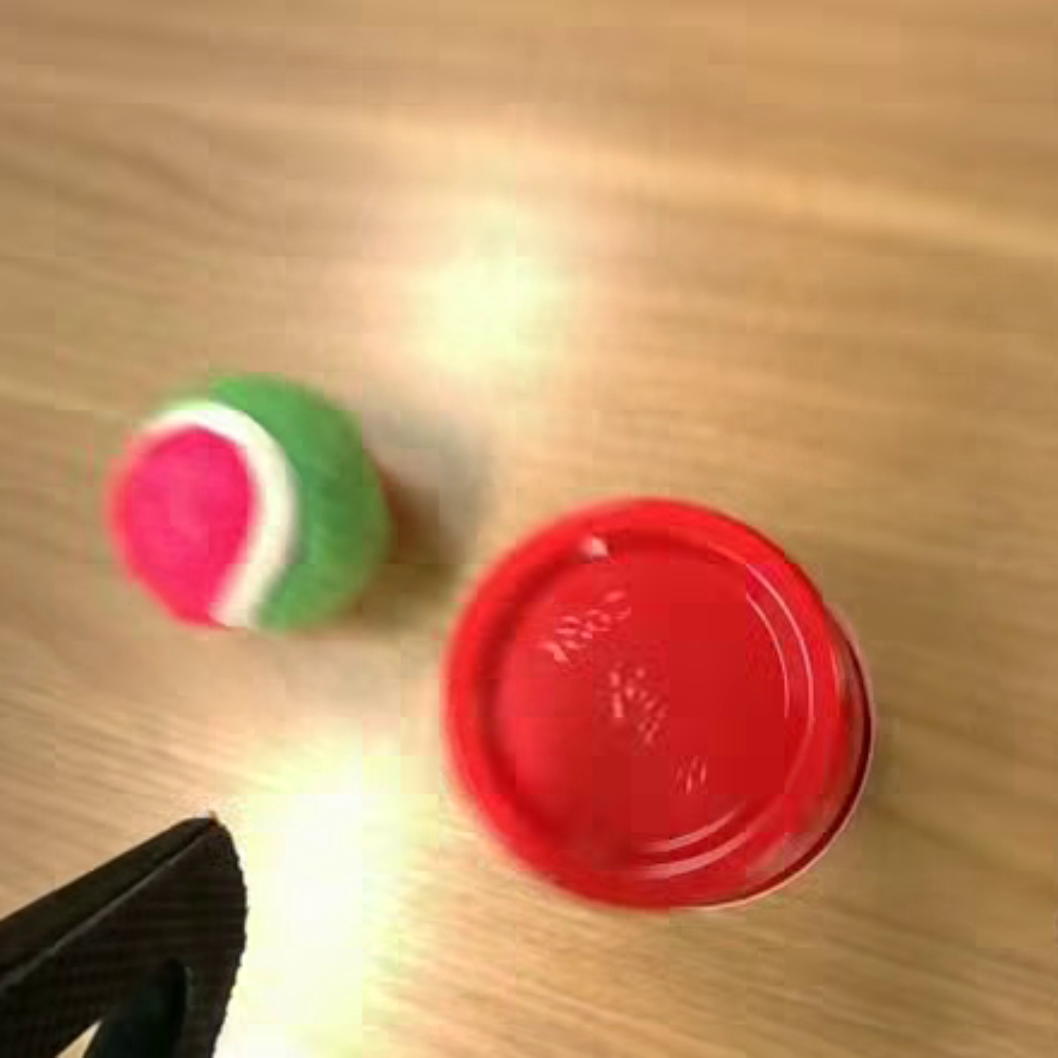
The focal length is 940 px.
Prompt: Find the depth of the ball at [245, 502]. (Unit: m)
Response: 0.213 m

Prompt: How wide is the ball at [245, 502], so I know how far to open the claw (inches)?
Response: 2.5 in

